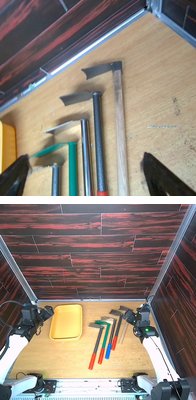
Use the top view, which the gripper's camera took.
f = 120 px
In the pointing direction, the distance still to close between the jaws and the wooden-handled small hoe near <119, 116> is 19.6 cm.
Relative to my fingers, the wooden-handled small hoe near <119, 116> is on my right.
